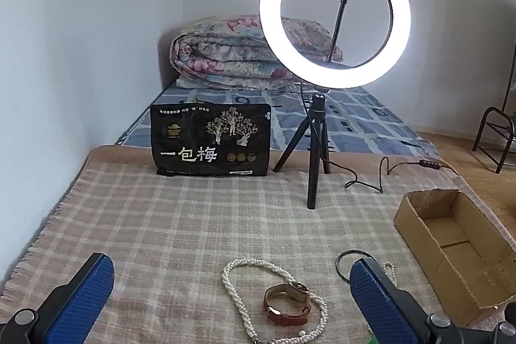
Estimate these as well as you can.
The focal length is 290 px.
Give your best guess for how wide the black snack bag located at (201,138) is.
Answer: 14.3 cm.
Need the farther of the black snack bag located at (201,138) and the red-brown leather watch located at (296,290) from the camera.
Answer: The black snack bag.
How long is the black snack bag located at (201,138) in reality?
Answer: 23.5 cm.
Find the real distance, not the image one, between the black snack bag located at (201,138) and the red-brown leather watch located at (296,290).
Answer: 33.9 cm.
